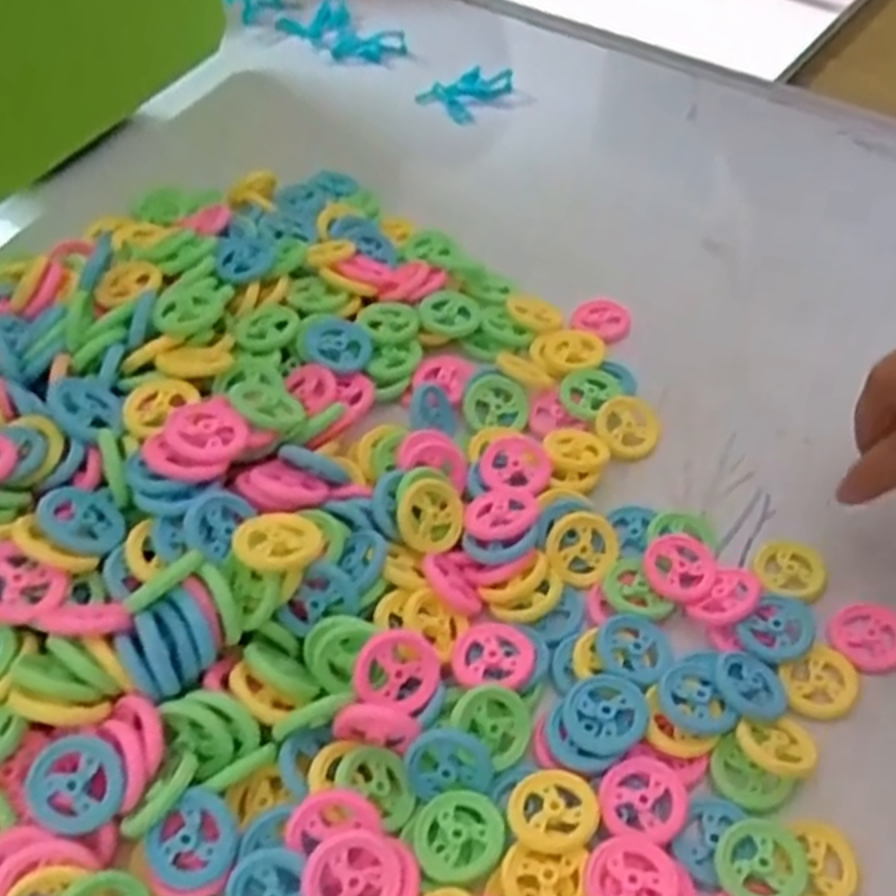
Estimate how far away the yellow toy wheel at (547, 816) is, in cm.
29.5
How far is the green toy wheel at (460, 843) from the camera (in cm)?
29.2
